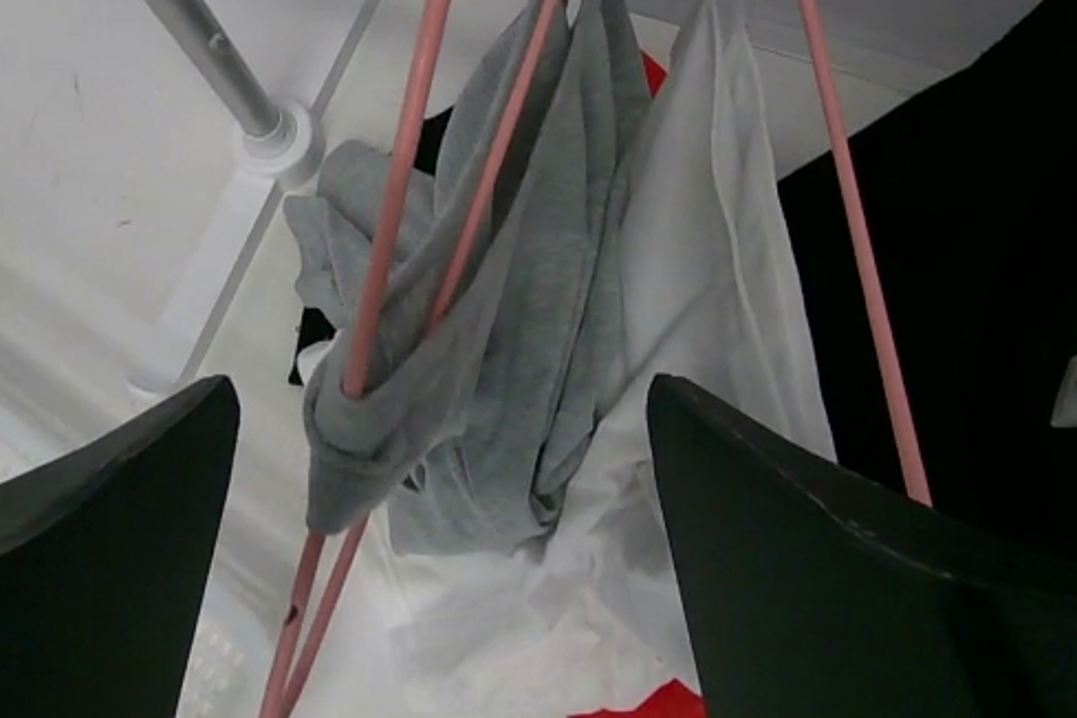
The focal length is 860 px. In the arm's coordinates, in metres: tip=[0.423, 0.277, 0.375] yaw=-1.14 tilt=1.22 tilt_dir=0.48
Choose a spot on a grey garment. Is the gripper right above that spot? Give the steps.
Grey garment: at (474, 465)
Where the gripper would land: (525, 526)
Gap right in the picture ≈ -0.023 m
Gap up in the picture ≈ 0.028 m
Picture right, in the arm's axes = (cos(yaw), sin(yaw)) = (cos(-1.14), sin(-1.14)) = (0.418, -0.909)
Picture up, in the arm's axes = (-sin(yaw), cos(yaw)) = (0.909, 0.418)
Move = gap right · picture right + gap up · picture up = -0.023 · (0.418, -0.909) + 0.028 · (0.909, 0.418) = (0.016, 0.033) m
Goal = tip + move = (0.423, 0.277) + (0.016, 0.033) = (0.439, 0.310) m
Distance to move = √(0.016² + 0.033²) = 0.037 m
Lined up (within 0.02 m)? 0.037 ≥ 0.02, so no
